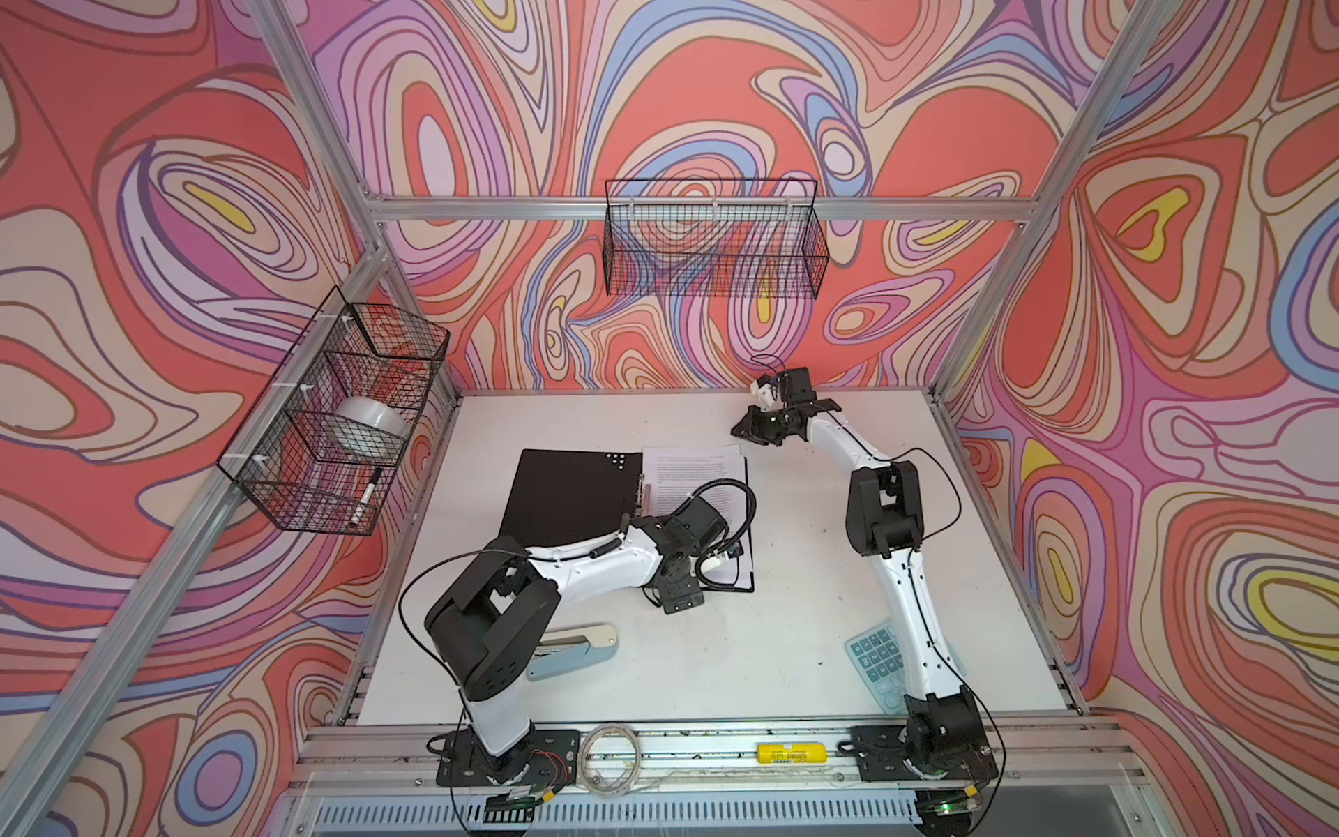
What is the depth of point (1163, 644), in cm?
69.9
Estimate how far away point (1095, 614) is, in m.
0.808
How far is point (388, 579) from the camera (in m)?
0.975
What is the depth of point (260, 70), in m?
0.723
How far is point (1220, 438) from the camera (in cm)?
62.7
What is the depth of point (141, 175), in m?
0.537
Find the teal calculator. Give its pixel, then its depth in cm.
(875, 652), 83.4 cm
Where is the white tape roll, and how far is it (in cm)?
(372, 411), 75.4 cm
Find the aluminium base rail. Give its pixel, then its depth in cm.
(1049, 754), 76.7 cm
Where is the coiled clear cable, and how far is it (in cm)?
(585, 772), 73.2 cm
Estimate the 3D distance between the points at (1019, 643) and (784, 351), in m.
0.725
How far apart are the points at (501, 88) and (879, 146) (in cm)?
63.1
